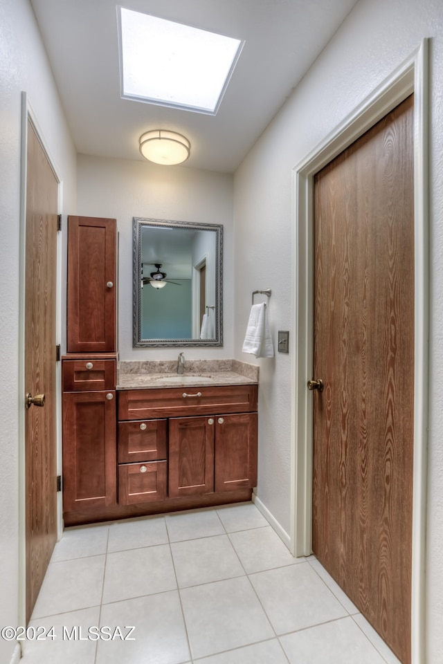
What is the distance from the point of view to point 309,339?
173 centimetres

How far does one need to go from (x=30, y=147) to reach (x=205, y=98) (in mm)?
1093

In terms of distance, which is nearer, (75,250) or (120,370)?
(75,250)

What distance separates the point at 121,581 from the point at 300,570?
88cm

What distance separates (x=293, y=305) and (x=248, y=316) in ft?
2.27

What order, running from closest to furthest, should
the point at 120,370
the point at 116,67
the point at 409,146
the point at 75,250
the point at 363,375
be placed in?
the point at 409,146 → the point at 363,375 → the point at 116,67 → the point at 75,250 → the point at 120,370

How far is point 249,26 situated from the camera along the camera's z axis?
4.66ft

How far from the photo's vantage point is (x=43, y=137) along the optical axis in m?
1.50

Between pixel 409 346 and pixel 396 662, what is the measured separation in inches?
44.9

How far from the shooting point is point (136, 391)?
2.07 metres

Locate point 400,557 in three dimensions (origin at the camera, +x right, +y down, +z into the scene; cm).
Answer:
(65, 82, 119)

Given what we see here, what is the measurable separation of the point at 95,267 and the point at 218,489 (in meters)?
1.66

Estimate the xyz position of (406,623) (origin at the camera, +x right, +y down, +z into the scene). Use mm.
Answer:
(653, 1028, 1158)

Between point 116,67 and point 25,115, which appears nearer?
point 25,115

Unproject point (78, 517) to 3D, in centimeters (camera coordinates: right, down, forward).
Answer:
(-88, 114, 202)

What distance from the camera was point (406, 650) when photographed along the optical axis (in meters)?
1.16

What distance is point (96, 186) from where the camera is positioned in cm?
247

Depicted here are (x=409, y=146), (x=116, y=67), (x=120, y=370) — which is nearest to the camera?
(x=409, y=146)

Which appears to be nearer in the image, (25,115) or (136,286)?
(25,115)

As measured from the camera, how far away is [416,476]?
3.37 ft

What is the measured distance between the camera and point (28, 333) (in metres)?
1.33

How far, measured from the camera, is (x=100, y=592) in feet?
4.92

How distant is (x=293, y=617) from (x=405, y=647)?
1.36 feet
